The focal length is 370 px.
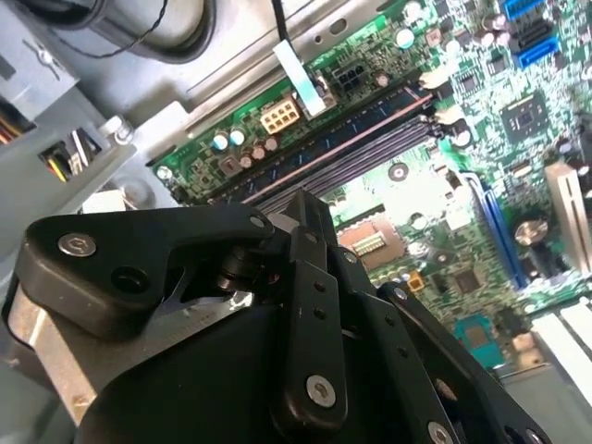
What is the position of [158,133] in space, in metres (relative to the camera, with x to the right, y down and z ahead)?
(-0.078, -0.050, 0.209)

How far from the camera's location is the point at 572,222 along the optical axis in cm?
21.6

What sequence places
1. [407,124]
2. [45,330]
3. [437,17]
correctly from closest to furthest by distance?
[45,330] < [437,17] < [407,124]

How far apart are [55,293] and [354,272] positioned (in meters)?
0.080

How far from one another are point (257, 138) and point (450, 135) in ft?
0.334

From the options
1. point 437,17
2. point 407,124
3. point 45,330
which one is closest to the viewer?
point 45,330

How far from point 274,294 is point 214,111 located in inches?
5.52

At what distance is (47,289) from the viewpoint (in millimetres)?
64

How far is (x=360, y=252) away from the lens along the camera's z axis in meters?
0.247

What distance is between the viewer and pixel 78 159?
18.0cm

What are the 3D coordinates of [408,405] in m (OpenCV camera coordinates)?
(0.021, 0.034, 0.067)

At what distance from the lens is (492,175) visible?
21.6 cm

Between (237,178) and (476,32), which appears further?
(237,178)

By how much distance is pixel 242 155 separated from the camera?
0.199m

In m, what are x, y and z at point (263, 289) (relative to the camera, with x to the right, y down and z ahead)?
(-0.009, 0.020, 0.108)

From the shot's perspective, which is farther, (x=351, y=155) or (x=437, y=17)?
(x=351, y=155)

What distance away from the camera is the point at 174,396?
58 millimetres

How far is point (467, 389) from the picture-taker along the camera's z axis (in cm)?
8.7

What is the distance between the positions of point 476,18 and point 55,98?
194mm

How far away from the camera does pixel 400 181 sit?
8.58 inches

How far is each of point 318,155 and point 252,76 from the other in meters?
0.060

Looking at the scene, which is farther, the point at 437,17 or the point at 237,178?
the point at 237,178

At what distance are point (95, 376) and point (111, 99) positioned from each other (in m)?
0.190
